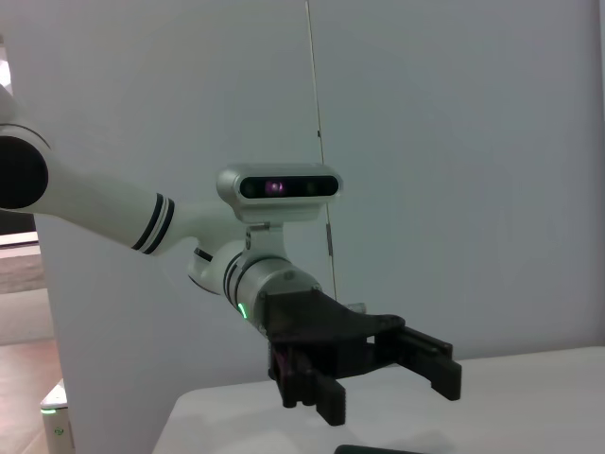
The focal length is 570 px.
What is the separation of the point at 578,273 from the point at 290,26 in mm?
503

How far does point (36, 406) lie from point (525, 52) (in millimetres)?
2837

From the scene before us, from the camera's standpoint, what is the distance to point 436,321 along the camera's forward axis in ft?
2.560

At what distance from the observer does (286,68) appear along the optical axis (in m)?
0.716

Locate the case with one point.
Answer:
[378,453]

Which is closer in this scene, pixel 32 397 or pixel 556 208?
pixel 556 208

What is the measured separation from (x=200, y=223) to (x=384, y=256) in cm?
33.2

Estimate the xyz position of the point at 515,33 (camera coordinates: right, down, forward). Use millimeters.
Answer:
(259, -244, 723)

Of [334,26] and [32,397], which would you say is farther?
[32,397]

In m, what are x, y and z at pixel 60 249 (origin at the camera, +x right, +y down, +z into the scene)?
(-0.326, 0.027, 0.757)

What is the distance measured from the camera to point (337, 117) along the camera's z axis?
728 mm

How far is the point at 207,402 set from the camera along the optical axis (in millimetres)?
733

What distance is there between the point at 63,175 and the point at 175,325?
0.398 m

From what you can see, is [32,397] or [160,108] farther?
[32,397]

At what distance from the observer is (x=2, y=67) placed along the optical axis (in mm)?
724

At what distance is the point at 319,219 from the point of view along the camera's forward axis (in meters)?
0.750

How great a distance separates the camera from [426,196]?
0.750 meters

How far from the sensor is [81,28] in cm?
70.9
